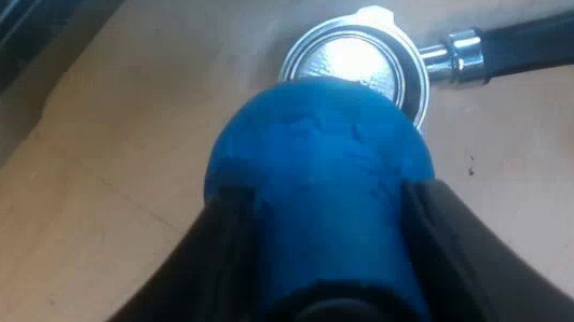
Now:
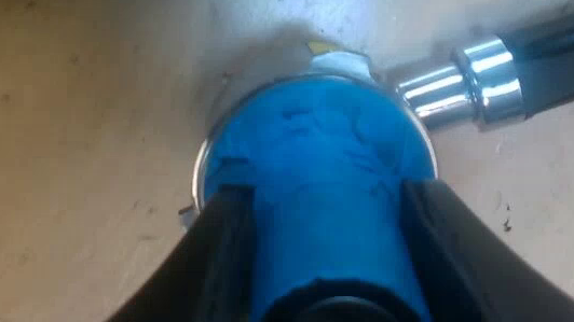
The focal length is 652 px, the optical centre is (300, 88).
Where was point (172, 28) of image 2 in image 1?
[265, 4]
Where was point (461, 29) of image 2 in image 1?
[448, 29]
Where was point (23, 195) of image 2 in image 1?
[154, 100]
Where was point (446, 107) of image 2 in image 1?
[434, 69]
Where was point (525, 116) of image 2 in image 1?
[485, 81]
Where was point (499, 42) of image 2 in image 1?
[472, 31]
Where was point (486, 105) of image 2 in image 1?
[461, 69]
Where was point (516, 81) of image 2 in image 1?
[481, 57]
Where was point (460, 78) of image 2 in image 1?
[445, 51]
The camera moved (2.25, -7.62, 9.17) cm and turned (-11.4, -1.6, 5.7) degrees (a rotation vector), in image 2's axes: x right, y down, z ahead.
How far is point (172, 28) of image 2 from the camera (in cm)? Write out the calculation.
Match in image 1: (265, 4)
Lens distortion: small
Corrected for the turn = (265, 4) rotated by (11.4, 1.6, -5.7) degrees = (267, -130)
Disparity in y = -130 − 28 = -158 px
Pixels from centre = -130 − 88 = -218 px
Depth = (focal length × move down − pixels from centre × move ahead) / disparity = (652 × (-7.62) − (-218) × 9.17) / (-158) = (-4968.24 − (-1999.06)) / (-158) = -2969.18 / (-158) = 18.8 cm
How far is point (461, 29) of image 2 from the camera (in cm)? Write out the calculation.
Match in image 1: (448, 29)
Lens distortion: small
Corrected for the turn = (448, 29) rotated by (11.4, 1.6, -5.7) degrees = (460, -123)
Disparity in y = -123 − 29 = -152 px
Pixels from centre = -123 − 88 = -211 px
Depth = (focal length × move down − pixels from centre × move ahead) / disparity = (652 × (-7.62) − (-211) × 9.17) / (-152) = (-4968.24 − (-1934.87)) / (-152) = -3033.37 / (-152) = 20.0 cm
